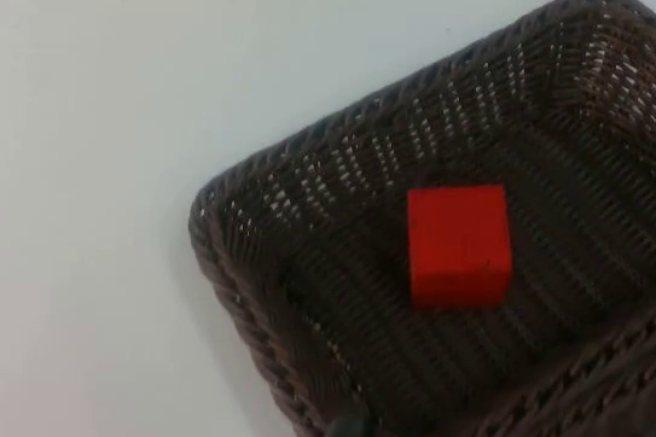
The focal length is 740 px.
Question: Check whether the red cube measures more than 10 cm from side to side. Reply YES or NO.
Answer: NO

